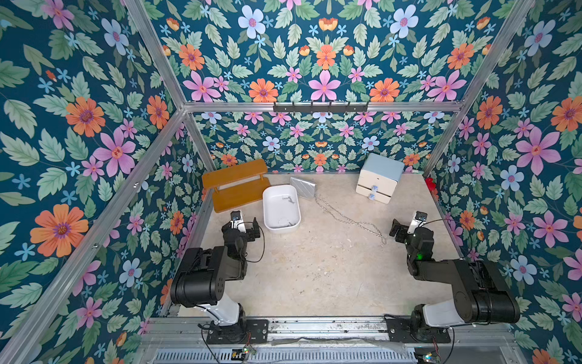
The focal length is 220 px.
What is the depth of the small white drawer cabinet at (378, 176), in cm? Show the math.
Real span ≈ 18.0 cm
Edge pixels: (358, 169), (397, 184)
Apparent span = √((397 − 358)² + (184 − 169)²) = 42 px
Distance = focal length × real span ÷ apparent span = 220 × 18.0 ÷ 42 = 94.3 cm
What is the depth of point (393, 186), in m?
0.991
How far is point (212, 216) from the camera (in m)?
1.047
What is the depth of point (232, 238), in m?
0.725
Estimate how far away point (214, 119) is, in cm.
101.1
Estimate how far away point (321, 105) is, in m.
0.957
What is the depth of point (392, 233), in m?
0.874
